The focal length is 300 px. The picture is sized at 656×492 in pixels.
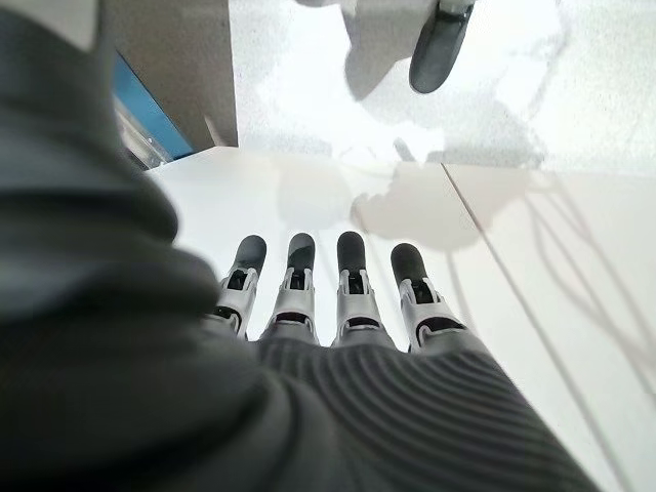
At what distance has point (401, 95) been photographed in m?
0.546

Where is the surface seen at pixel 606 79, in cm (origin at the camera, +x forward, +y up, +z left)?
(46.0, 26.3, -47.4)

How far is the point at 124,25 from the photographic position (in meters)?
0.597

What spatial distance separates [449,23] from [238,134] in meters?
0.424

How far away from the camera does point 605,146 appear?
0.494 metres

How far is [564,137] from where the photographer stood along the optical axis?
50.8cm

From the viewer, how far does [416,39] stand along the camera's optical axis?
0.495 meters

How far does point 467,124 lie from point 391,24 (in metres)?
0.212

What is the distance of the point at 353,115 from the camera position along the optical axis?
579mm

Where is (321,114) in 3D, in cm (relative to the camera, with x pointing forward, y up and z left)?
(59.2, 26.0, -3.8)

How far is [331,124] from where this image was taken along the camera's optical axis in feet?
1.952

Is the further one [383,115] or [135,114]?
[383,115]

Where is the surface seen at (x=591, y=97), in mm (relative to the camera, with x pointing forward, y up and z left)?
(475, 239, -461)

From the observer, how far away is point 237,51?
0.583 meters

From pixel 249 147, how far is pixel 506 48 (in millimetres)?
485

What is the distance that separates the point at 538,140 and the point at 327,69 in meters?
0.386

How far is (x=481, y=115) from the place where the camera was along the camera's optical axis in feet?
1.733

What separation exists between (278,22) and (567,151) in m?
0.546

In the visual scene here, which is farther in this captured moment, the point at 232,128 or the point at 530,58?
the point at 232,128

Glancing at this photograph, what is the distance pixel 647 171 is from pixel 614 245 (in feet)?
1.336

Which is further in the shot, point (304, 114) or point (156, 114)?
point (304, 114)
